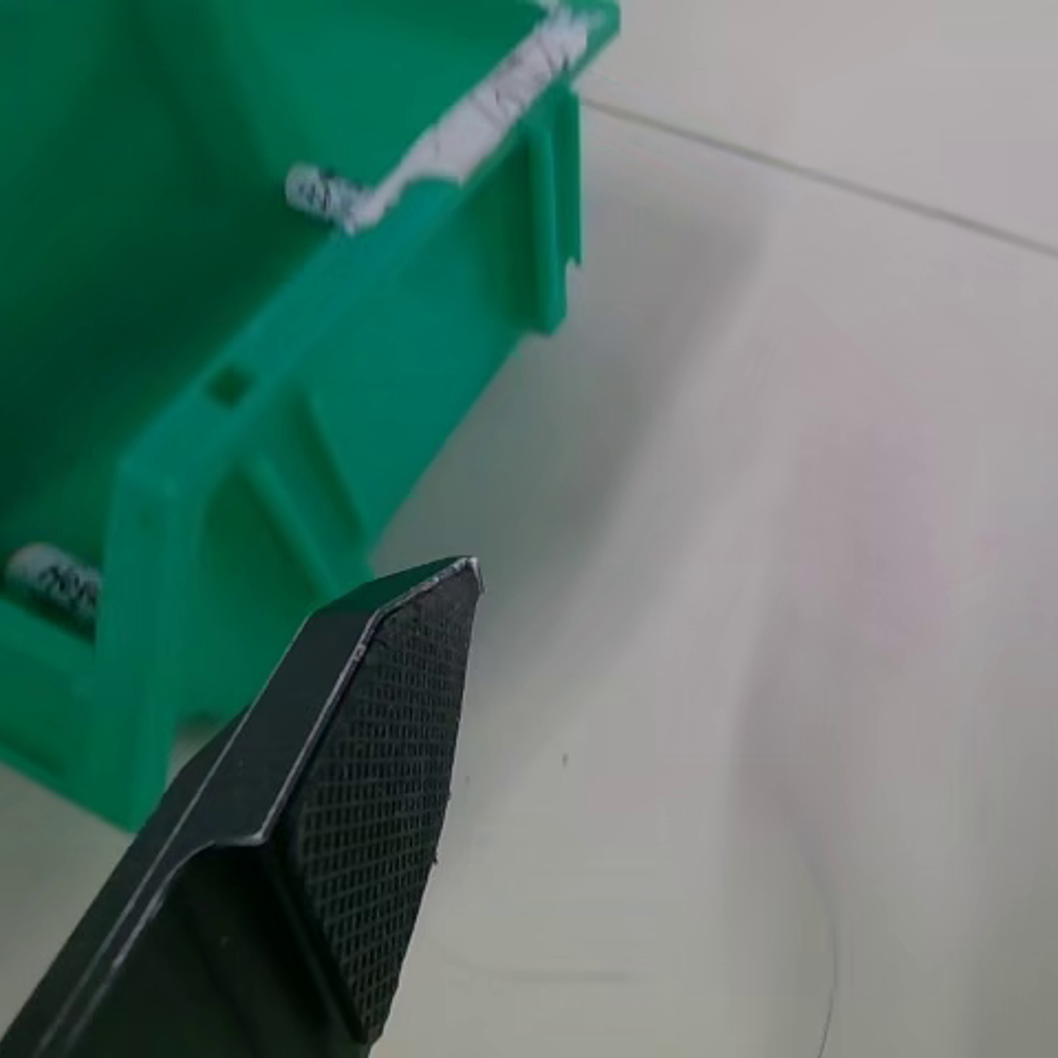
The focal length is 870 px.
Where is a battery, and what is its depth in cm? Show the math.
Position in the image: (42, 574)
Edges: (45, 604), (68, 556)
Apparent size = √((68 - 45)² + (604 - 556)²) = 53 px
Real size ≈ 1.1 cm
Depth = focal length × real size / apparent size = 870 × 1.1 / 53 = 18.1 cm
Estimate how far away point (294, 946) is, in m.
0.060
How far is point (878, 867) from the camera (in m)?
0.168
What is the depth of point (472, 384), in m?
0.214
